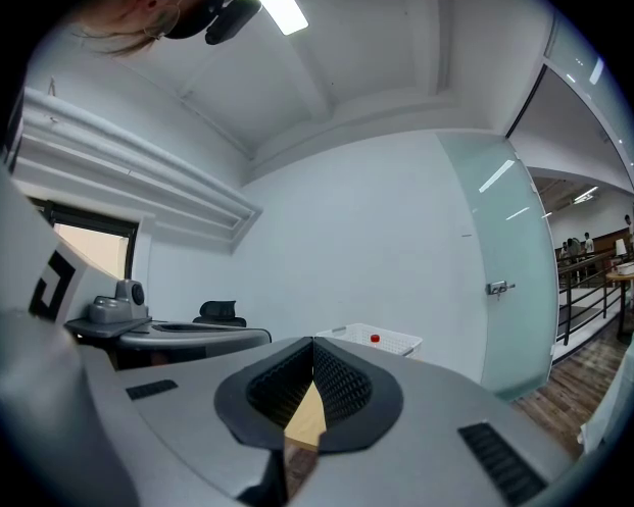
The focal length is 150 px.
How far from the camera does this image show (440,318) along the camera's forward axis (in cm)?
89.4

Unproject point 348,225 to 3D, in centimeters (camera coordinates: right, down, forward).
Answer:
(26.2, -22.9, 126.2)

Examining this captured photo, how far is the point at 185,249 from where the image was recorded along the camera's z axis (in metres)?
1.231

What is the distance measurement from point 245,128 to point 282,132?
52.9 centimetres

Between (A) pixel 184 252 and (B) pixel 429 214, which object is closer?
(B) pixel 429 214

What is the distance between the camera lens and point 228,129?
166.0 centimetres

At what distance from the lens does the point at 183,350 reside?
2.62 inches

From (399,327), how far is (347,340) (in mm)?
580

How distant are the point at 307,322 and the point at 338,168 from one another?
144.7cm

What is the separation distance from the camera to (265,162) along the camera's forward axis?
1.951 m

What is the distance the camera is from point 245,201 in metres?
1.444

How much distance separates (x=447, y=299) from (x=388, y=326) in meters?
0.485

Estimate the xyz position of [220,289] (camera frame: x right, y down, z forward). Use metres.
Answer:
(-1.079, 0.389, 1.526)

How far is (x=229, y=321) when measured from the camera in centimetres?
107.2

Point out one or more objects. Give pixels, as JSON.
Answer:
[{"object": "basket", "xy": [373, 343]}, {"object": "frosted glass door", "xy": [502, 290]}]

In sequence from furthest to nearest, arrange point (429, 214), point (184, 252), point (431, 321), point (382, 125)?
point (382, 125), point (184, 252), point (429, 214), point (431, 321)

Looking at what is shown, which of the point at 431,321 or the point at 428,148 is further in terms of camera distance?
the point at 428,148

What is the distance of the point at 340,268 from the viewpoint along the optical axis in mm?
1235
